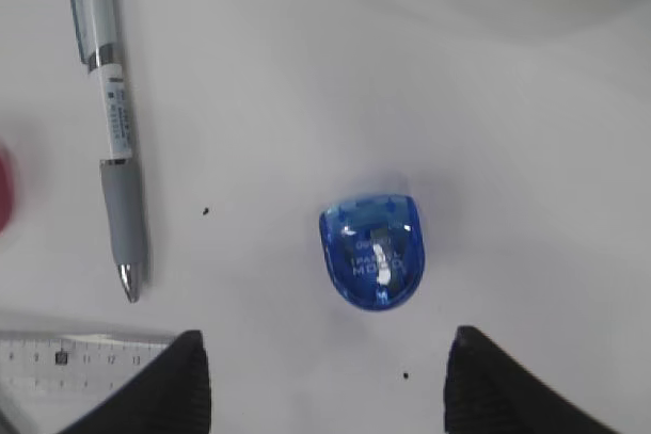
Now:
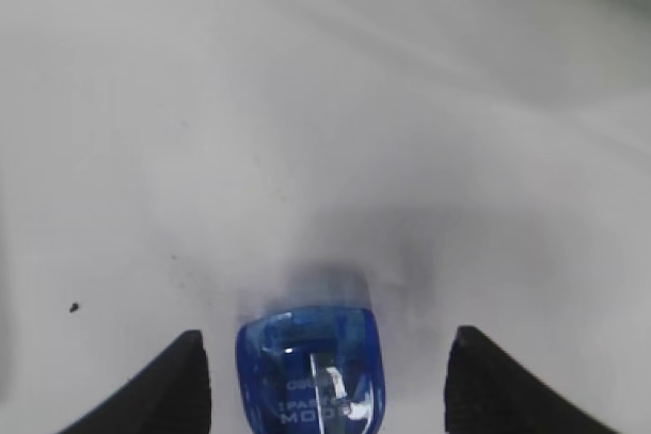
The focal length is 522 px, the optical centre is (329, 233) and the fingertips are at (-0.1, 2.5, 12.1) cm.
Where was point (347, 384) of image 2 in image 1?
[397, 250]
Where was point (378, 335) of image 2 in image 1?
[418, 218]
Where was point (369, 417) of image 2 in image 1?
[413, 274]
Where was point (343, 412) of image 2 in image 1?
[395, 266]
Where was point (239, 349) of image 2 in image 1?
[321, 227]
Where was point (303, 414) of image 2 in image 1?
[368, 267]
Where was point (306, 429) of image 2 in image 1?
[370, 279]
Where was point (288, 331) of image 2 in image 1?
[354, 216]
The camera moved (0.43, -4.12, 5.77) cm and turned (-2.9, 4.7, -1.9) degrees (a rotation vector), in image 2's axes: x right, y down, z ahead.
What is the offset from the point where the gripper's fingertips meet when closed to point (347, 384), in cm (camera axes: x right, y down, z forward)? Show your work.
In image 1: (397, 250)
Lens distortion: small
Corrected for the turn = (397, 250) rotated by (2.9, -4.7, 1.9) degrees = (354, 225)
Disparity in y = 225 - 384 = -159 px
Pixels from centre = 225 - 233 = -8 px
Depth = (focal length * move down - pixels from centre * move ahead) / disparity = (522 * (-4.12) - (-8) * 5.77) / (-159) = (-2150.64 - (-46.16)) / (-159) = -2104.48 / (-159) = 13.2 cm
Right of the camera = (x - centre x) * depth / focal length = (347 - 329) * 13.2 / 522 = 0.5 cm
Down from the camera = (y - centre y) * depth / focal length = (384 - 233) * 13.2 / 522 = 3.8 cm
From the fingertips = (right, down, depth) - fingertips = (0.5, 3.8, 13.2) - (-0.1, 2.5, 12.1) = (0.6, 1.3, 1.1) cm
Would the fingertips close on that exact spot? maybe
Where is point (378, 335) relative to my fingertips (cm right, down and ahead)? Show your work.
In image 1: (418, 218)
Lens distortion: small
Corrected for the turn = (418, 218) rotated by (2.9, -4.7, 1.9) degrees = (375, 194)
Disparity in y = 194 - 335 = -141 px
Pixels from centre = 194 - 233 = -39 px
Depth = (focal length * move down - pixels from centre * move ahead) / disparity = (522 * (-4.12) - (-39) * 5.77) / (-141) = (-2150.64 - (-225.03)) / (-141) = -1925.61 / (-141) = 13.7 cm
Right of the camera = (x - centre x) * depth / focal length = (378 - 329) * 13.7 / 522 = 1.3 cm
Down from the camera = (y - centre y) * depth / focal length = (335 - 233) * 13.7 / 522 = 2.7 cm
From the fingertips = (right, down, depth) - fingertips = (1.3, 2.7, 13.7) - (-0.1, 2.5, 12.1) = (1.4, 0.2, 1.6) cm
Would the fingertips close on that exact spot? maybe
